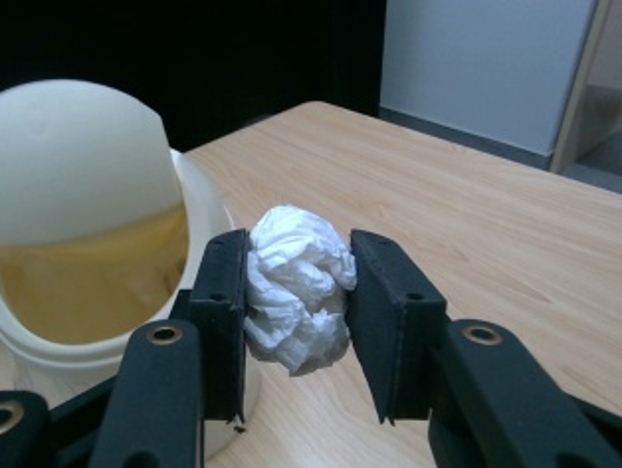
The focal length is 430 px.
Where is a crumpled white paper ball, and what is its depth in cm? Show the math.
Pixel: (294, 286)
Edges: (295, 376), (305, 211)
Apparent span = √((305 - 295)² + (376 - 211)²) = 165 px
Real span ≈ 3.7 cm
Depth = focal length × real span / apparent span = 430 × 3.7 / 165 = 9.6 cm
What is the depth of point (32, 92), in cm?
16.9
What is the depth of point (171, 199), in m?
0.199
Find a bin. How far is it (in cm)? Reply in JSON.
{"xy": [76, 306], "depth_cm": 27.0}
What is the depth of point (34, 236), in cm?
18.4
